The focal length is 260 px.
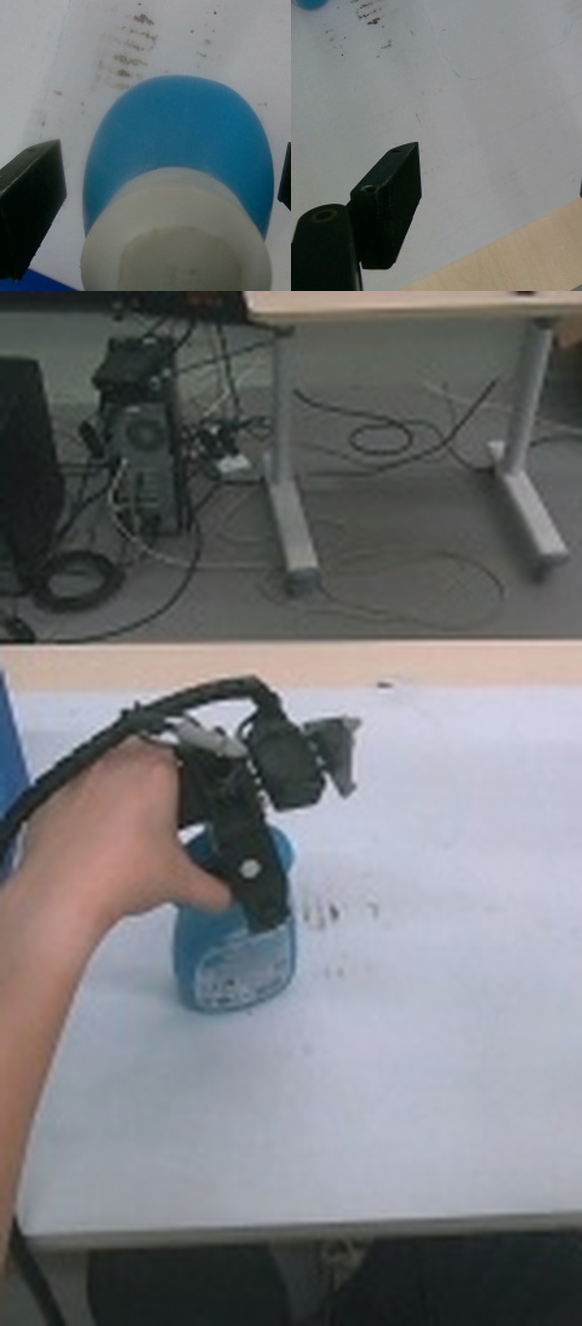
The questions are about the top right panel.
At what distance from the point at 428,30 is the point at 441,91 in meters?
0.078

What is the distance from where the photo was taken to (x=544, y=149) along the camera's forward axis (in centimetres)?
33.0

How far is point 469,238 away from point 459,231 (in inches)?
0.58

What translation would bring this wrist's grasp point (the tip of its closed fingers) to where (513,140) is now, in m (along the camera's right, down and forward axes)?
(0.074, -0.014, 0.221)

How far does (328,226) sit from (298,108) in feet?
1.022

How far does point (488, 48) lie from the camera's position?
332mm

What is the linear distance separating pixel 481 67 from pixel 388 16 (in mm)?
130

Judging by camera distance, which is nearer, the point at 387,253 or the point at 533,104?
the point at 387,253

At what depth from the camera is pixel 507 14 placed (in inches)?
13.05

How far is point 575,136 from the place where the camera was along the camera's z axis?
0.329 metres

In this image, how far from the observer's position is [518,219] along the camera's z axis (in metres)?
0.331

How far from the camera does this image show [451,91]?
0.334 meters

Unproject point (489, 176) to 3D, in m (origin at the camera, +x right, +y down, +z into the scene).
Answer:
(0.068, 0.040, 0.332)

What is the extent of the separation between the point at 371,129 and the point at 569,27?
29.0 centimetres

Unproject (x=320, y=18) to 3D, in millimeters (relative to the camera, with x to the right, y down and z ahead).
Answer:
(-137, -152, 339)

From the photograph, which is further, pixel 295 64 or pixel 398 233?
pixel 295 64

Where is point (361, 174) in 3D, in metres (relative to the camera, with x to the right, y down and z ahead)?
(-0.088, 0.034, 0.336)

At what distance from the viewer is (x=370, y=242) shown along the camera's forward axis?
7.4 cm

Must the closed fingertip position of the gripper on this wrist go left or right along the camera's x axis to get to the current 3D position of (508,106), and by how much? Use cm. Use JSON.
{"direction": "right", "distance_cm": 6.7}

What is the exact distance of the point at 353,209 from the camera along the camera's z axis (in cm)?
7.2

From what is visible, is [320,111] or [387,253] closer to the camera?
[387,253]

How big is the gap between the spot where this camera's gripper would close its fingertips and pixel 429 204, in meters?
0.236

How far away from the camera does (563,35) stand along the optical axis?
0.330m

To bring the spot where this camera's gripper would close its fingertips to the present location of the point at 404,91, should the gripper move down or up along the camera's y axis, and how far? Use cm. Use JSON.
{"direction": "up", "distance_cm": 7.3}

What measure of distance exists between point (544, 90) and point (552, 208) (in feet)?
0.513
